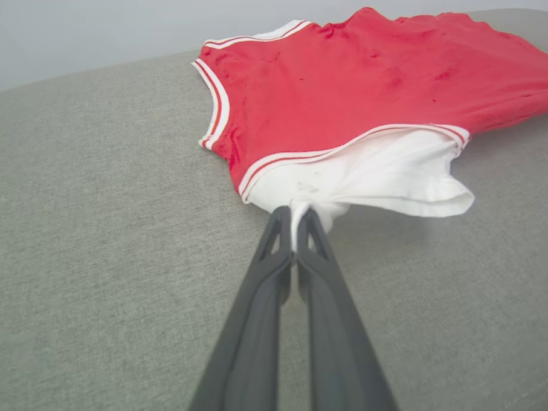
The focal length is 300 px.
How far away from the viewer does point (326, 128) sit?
9.99 inches

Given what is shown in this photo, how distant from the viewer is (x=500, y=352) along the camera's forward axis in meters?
0.166

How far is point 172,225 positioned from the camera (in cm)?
21.7

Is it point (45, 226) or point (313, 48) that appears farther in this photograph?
point (313, 48)

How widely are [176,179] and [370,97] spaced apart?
0.195 meters

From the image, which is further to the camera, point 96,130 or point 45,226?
point 96,130

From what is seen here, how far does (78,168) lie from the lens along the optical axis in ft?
0.860

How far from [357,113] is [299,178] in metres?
0.147

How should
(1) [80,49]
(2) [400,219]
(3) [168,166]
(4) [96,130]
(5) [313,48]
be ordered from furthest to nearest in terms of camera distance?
(1) [80,49] → (5) [313,48] → (4) [96,130] → (3) [168,166] → (2) [400,219]

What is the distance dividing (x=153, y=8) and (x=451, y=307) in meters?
0.625

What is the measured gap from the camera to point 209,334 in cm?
17.8

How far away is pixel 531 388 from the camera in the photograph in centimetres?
15.5

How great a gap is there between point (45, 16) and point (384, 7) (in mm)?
645

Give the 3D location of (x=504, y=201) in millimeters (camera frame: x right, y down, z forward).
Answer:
(180, -3, 212)

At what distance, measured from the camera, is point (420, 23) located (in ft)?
1.234

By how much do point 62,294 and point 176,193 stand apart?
9.4 centimetres

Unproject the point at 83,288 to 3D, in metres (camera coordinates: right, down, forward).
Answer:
(-0.118, 0.052, 0.198)

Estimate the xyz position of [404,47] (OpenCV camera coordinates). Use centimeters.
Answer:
(16.2, -19.8, 34.4)

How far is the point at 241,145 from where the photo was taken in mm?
250

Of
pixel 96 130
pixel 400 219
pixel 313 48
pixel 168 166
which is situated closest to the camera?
pixel 400 219

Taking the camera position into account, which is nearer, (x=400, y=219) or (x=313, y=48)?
(x=400, y=219)

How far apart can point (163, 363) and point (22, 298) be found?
105 mm

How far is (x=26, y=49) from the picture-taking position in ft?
1.711
